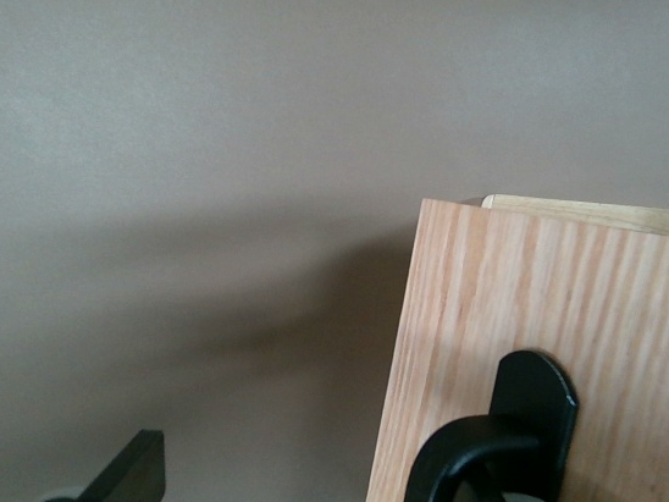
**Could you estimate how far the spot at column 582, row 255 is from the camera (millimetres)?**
136 millimetres.

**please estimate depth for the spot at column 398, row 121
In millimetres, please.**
393 millimetres.

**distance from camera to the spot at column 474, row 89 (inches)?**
16.3 inches.

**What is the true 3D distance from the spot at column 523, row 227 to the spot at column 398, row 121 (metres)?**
0.255 metres.

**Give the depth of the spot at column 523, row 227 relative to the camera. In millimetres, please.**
158 millimetres.

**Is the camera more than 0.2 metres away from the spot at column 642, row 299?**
No.

